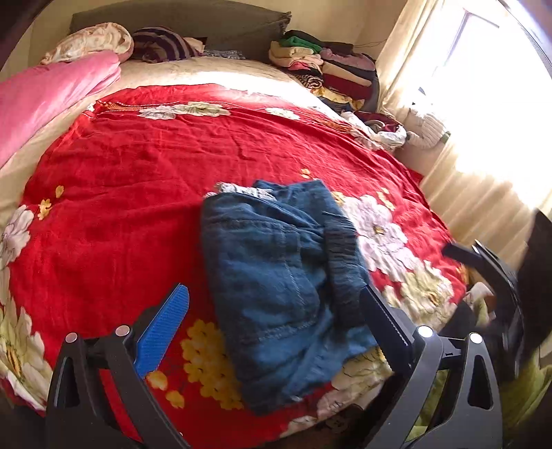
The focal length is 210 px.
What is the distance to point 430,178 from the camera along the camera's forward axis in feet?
4.01

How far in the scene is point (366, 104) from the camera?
1.52m

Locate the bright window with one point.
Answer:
(483, 104)

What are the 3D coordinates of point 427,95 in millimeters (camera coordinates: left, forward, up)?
(-1451, 1339, 1267)

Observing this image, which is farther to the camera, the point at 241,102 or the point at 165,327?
the point at 241,102

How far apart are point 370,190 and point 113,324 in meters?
0.43

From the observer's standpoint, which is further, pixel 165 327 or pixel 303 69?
pixel 303 69

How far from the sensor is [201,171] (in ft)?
0.89

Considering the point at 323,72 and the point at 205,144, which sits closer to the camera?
the point at 205,144

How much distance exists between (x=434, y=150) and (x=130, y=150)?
1782mm

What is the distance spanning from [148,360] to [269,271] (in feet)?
0.36

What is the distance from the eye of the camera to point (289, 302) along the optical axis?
0.15 meters

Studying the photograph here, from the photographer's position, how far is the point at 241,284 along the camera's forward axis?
0.480 feet

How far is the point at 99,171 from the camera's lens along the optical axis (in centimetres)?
21.0

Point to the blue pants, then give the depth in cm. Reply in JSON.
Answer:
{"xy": [276, 283], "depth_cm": 15.5}

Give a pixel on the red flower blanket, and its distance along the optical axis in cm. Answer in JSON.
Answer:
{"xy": [138, 180], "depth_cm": 22.6}

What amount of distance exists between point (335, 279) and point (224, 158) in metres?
0.24

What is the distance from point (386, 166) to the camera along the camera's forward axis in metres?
0.49

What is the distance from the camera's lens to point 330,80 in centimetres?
139.3

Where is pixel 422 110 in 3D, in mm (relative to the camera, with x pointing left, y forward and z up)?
(-1236, 1264, 990)
